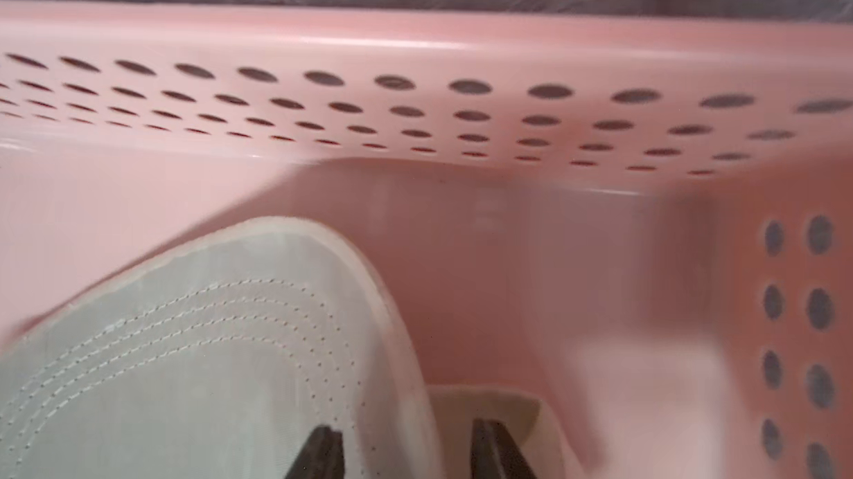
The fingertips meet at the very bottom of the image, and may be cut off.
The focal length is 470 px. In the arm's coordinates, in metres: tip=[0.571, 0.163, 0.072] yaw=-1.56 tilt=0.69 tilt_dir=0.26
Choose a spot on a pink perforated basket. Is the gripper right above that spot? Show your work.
Pink perforated basket: at (721, 232)
Spot straight below the gripper: (404, 452)
Error right in the picture ≈ 0.083 m
Error up in the picture ≈ 0.046 m
Picture right, in the arm's axes = (cos(yaw), sin(yaw)) = (cos(-1.56), sin(-1.56)) = (0.011, -1.000)
Picture up, in the arm's axes = (-sin(yaw), cos(yaw)) = (1.000, 0.011)
Move = error right * picture right + error up * picture up = 0.083 * (0.011, -1.000) + 0.046 * (1.000, 0.011) = (0.047, -0.082) m
Target = tip + move = (0.571, 0.163) + (0.047, -0.082) = (0.618, 0.081) m
Length of the move = sqrt(0.047^2 + (-0.082)^2) = 0.095 m
Lined up (within 0.02 m)? 0.095 >= 0.02, so no
